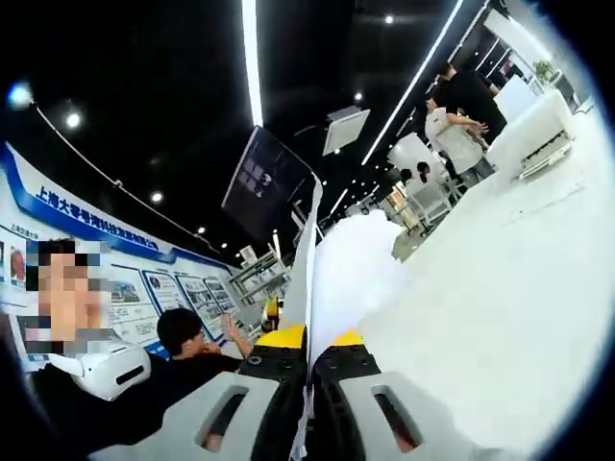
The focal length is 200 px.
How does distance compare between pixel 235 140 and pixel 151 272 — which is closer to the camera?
pixel 151 272

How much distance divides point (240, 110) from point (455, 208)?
2450 mm

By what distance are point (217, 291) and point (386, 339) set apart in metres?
3.930

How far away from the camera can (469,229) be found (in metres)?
0.487

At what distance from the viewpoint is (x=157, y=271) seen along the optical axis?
190.0cm

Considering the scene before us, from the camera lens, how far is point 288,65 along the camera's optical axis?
1794 mm

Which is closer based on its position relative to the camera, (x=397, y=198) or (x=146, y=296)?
(x=146, y=296)

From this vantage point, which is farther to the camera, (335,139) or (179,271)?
(335,139)

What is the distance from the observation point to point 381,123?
13.494 feet

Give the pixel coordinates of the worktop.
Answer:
(500,287)

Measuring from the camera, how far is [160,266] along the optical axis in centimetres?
206.8

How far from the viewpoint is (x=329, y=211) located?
216.39 inches

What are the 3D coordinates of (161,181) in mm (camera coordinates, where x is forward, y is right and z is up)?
(2164, -1986, 703)

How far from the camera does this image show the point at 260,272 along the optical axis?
16.758 feet

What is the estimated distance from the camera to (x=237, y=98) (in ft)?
6.178

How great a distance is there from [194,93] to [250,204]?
5.316 feet

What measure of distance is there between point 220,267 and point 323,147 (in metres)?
3.880

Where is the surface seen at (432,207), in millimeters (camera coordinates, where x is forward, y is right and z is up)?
(2585, 1850, 383)
